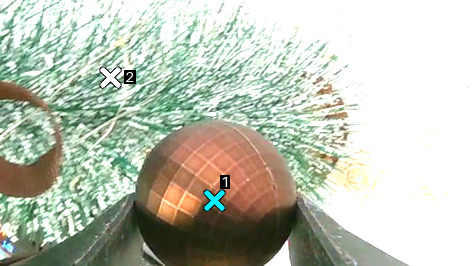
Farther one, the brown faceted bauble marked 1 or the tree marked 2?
tree

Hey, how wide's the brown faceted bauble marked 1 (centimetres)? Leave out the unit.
5

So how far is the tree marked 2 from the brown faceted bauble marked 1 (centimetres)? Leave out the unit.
8

